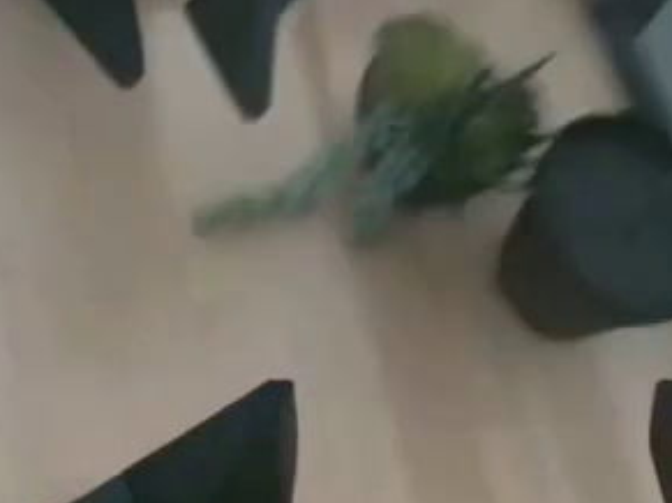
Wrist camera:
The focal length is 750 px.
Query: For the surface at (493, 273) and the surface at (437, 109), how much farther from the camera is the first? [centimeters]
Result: about 6.5 cm
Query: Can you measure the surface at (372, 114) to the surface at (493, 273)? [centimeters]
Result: about 12.6 cm
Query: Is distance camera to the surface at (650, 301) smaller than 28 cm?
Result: no
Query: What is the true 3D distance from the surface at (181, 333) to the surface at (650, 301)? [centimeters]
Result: about 24.3 cm
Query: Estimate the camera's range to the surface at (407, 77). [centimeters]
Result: about 40.6 cm
